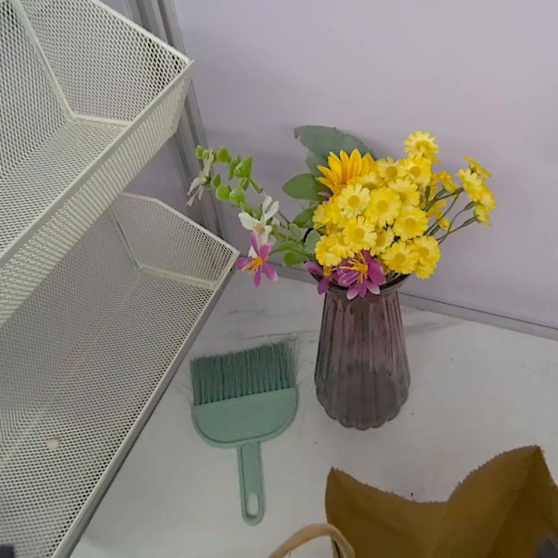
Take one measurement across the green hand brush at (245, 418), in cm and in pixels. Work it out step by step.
True span ≈ 18.7 cm
Opposite edges: (239, 352), (256, 523)
Apparent span = √((256 − 239)² + (523 − 352)²) = 172 px
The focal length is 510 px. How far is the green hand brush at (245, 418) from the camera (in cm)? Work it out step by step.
Distance from the camera = focal length × true span ÷ apparent span = 510 × 18.7 ÷ 172 = 55.4 cm
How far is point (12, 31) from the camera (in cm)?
36.9
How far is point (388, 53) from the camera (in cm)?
47.5
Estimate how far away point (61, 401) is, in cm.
46.3
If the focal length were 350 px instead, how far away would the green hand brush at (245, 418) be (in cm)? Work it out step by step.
Distance from the camera = focal length × true span ÷ apparent span = 350 × 18.7 ÷ 172 = 38.1 cm
